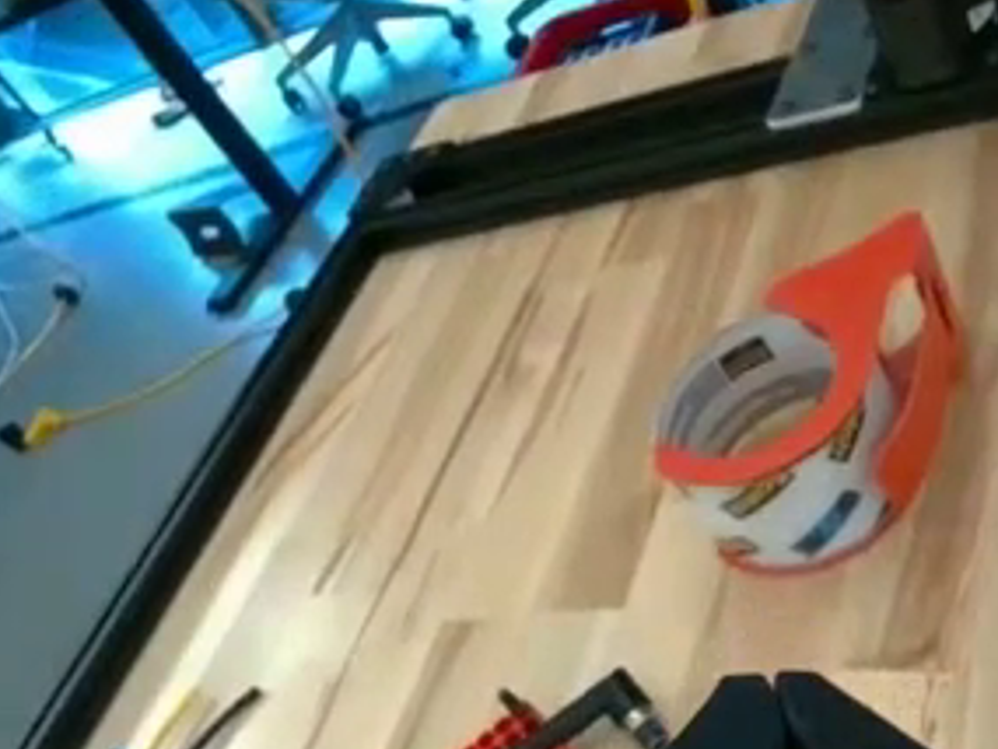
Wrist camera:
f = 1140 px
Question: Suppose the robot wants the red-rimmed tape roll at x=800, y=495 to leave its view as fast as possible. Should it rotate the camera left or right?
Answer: Left

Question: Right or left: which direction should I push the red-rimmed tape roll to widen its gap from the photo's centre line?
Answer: Right

